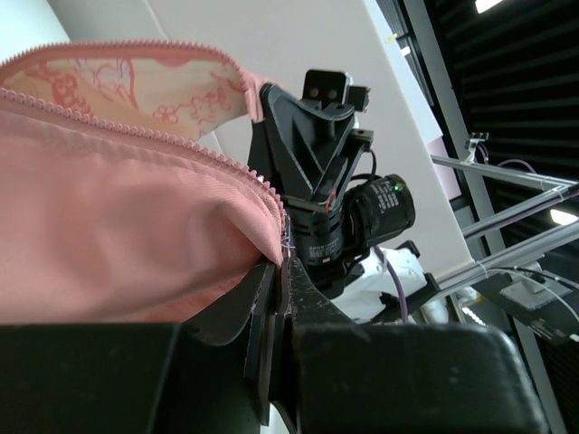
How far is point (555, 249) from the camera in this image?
31.15 inches

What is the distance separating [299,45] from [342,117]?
489 mm

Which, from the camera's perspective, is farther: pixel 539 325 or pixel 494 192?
pixel 494 192

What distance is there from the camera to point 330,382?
0.03 m

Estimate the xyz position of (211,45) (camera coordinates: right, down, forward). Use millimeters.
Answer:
(-155, -339, 676)

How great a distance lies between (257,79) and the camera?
0.626 ft

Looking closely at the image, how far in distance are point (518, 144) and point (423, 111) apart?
1814mm

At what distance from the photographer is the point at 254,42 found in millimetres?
678

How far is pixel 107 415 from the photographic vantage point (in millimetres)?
29

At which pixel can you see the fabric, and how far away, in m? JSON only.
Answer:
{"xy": [118, 245], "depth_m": 0.139}

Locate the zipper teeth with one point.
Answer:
[196, 147]

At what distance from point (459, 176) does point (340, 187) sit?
416.9 cm

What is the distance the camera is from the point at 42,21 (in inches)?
21.75

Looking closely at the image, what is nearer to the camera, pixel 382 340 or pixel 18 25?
pixel 382 340

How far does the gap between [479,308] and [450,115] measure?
2182mm

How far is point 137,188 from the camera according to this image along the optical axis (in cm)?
13.4

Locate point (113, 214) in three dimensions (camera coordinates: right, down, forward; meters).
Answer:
(-0.070, -0.003, 0.138)

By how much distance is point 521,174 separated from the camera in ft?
3.65

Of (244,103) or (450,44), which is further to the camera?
(450,44)
